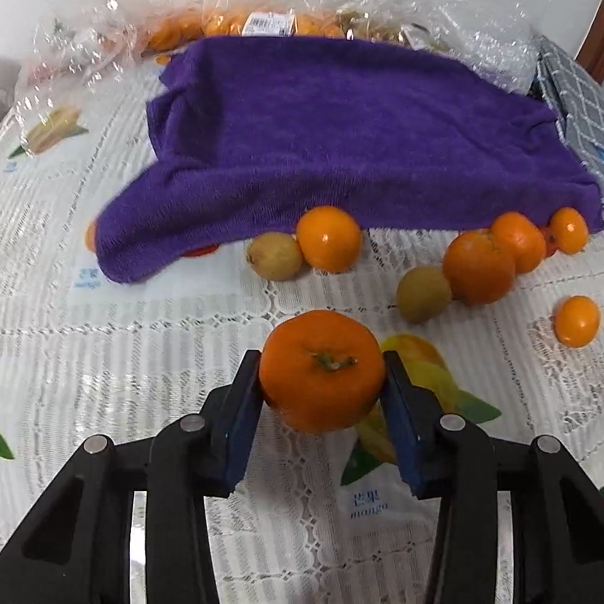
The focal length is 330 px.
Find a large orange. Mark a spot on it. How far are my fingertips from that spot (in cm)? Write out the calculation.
Where the fingertips would meet: pixel (320, 360), depth ~ 13.1 cm
Large orange: pixel (321, 362), depth ~ 9.8 cm
Ahead = object depth - fingertip depth = 9.8 - 13.1 = -3.3 cm
Right of the fingertips ~ 0.0 cm
Down from the fingertips ~ -0.8 cm
Total distance = sqrt(ahead**2 + right**2 + down**2) = sqrt((-3.3)**2 + 0.0**2 + (-0.8)**2) = 3.4 cm
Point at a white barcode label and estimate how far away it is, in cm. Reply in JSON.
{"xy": [261, 24], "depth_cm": 30.2}
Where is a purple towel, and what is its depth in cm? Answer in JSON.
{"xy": [264, 129], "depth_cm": 22.1}
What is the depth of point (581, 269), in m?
0.21
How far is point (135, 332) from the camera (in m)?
0.14
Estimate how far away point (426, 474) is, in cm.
6.3
